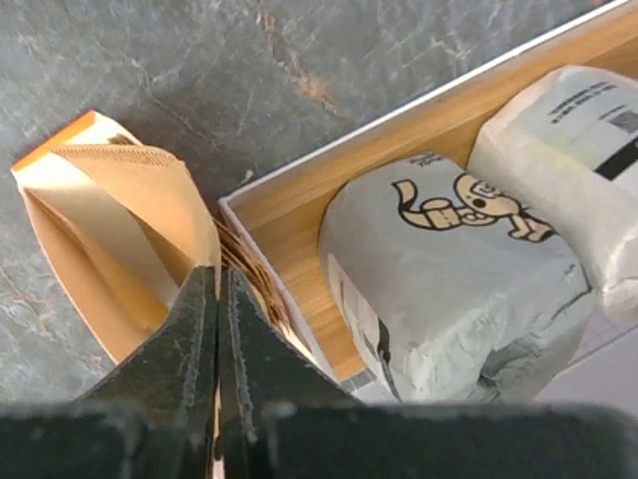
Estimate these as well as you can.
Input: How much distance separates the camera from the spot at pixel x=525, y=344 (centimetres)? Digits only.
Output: 32.6
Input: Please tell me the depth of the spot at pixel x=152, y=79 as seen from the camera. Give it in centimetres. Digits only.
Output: 29.0
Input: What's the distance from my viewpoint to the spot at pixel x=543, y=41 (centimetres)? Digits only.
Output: 38.6
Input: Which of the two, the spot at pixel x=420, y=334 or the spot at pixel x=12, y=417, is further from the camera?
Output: spot at pixel x=420, y=334
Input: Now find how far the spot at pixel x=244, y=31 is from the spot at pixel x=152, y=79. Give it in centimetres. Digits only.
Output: 4.9
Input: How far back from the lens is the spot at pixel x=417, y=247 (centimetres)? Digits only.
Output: 32.2
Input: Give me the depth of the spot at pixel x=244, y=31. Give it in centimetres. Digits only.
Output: 29.7
